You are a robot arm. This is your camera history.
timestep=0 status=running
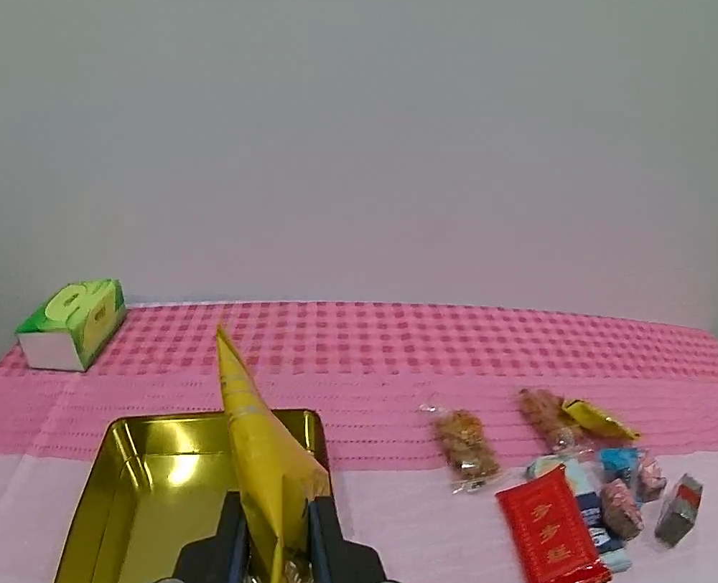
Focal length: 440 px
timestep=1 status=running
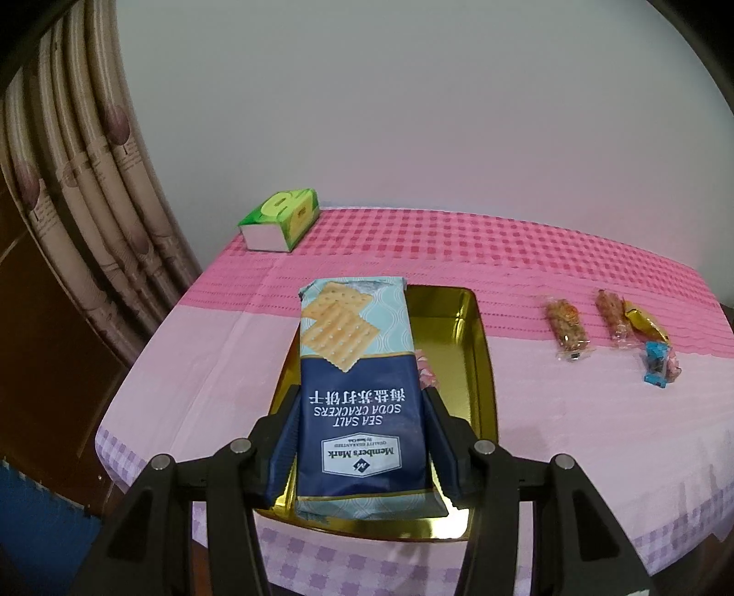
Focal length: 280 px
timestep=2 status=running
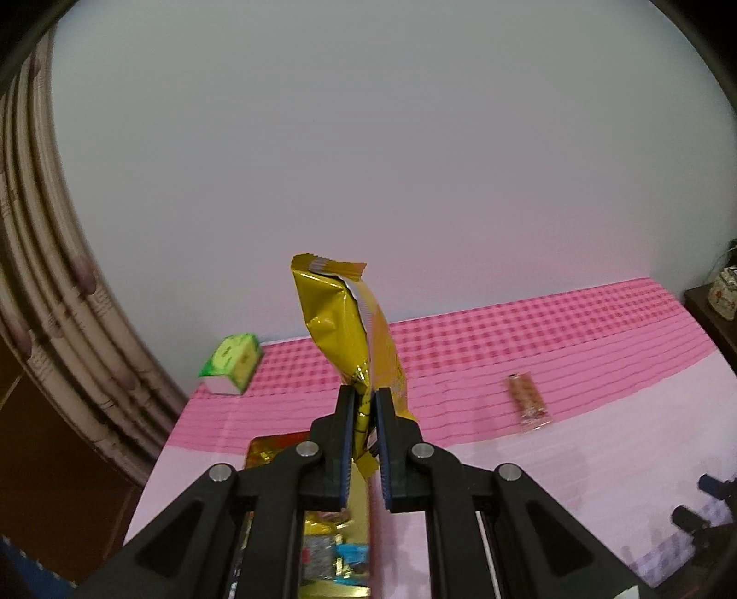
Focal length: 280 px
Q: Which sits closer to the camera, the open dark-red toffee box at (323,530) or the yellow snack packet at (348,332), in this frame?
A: The yellow snack packet is the nearer one.
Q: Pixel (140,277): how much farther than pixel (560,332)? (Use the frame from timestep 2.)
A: 178 mm more distance.
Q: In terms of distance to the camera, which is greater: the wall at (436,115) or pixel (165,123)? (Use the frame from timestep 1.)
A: That would be pixel (165,123).
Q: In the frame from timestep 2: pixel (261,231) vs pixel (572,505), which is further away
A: My answer is pixel (261,231).
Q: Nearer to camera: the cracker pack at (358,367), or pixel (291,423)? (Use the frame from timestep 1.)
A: That would be pixel (291,423).
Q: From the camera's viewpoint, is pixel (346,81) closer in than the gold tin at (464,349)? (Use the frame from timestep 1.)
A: No
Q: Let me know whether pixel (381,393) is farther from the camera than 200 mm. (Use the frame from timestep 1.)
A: No
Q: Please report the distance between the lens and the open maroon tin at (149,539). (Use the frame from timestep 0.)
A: Roughly 264 mm from the viewpoint.
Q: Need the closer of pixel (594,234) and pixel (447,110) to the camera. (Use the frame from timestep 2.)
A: The nearer one is pixel (447,110).
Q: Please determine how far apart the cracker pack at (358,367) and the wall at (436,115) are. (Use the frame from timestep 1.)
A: Somewhere around 461 mm.
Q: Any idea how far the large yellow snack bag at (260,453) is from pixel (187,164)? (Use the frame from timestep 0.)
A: They're about 507 mm apart.
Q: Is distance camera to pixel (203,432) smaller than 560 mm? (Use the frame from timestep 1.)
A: Yes
